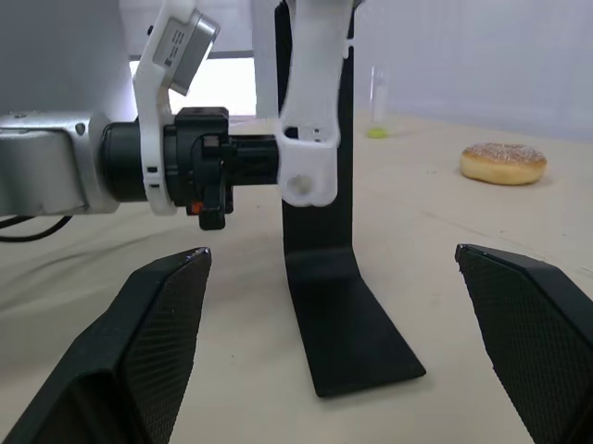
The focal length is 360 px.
(1) Is the point at (471,270) nearer the camera than the point at (87,203) is? Answer yes or no.
Solution: yes
(2) Along the viewing direction, how far away is the point at (549,421) in inches? Reply in plain English.
Solution: 2.6 inches from the camera.
(3) From the point at (549,421), how far is the point at (564,290) in inches? Reply in plain English.
Solution: Around 1.0 inches, point to point.
(4) Which one is less deep in the scene, the point at (317,99) or the point at (564,290)? Reply in plain English.
Solution: The point at (564,290) is in front.
(5) Less than 20 inches between the lens and the point at (281,142)? Answer yes or no.
Solution: yes
(6) i need the depth for the point at (147,104)
In inches, please. Reply in plain English.
Solution: 7.6 inches.
